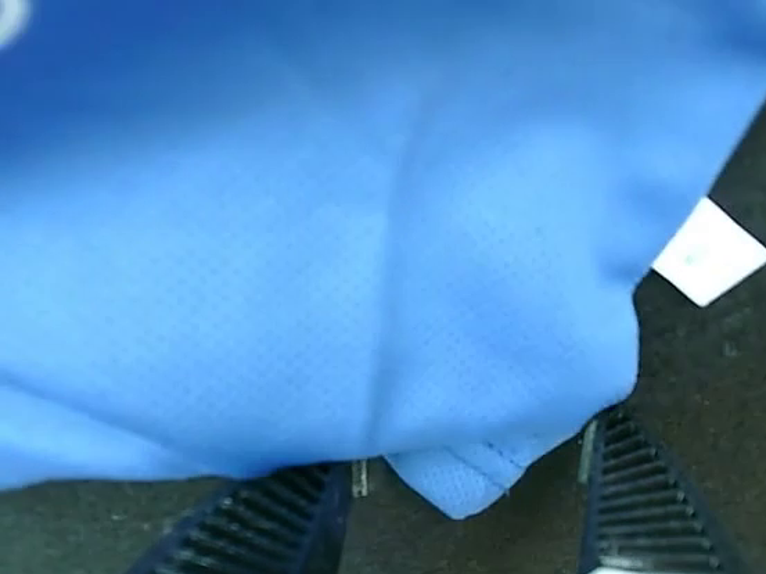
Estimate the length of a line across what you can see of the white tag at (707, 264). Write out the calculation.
True size ~ 1.5 cm
Edge pixels: (684, 293), (739, 226)
Apparent size = sqrt((739 - 684)**2 + (293 - 226)**2) = 87 px
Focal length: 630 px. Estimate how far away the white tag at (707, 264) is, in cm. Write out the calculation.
Depth = focal length * true size / apparent size = 630 * 1.5 / 87 = 10.9 cm
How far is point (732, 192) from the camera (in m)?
0.106
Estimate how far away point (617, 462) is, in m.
0.105
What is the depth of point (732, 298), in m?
0.115
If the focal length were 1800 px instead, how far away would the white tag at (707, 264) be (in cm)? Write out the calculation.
Depth = focal length * true size / apparent size = 1800 * 1.5 / 87 = 31.0 cm
